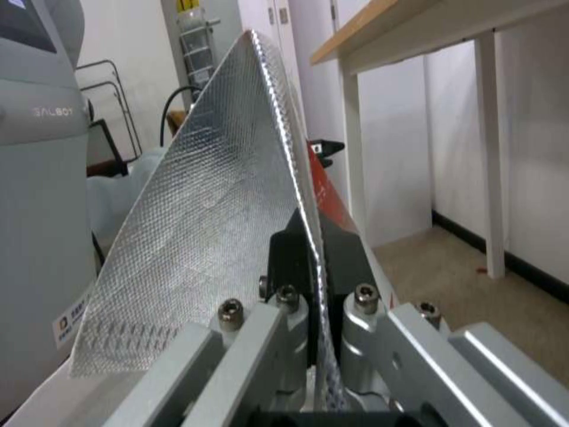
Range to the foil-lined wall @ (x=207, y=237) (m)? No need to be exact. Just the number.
0.18
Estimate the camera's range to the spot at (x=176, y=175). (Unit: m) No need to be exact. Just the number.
0.16
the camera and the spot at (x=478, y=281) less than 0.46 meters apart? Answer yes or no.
no
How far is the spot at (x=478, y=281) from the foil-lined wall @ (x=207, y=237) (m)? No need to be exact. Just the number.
1.16
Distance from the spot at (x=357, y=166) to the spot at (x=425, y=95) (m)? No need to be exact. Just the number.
0.67
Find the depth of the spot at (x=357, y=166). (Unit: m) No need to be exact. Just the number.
0.90
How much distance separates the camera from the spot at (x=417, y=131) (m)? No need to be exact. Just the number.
1.33
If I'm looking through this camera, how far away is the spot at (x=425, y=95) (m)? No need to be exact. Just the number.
1.31
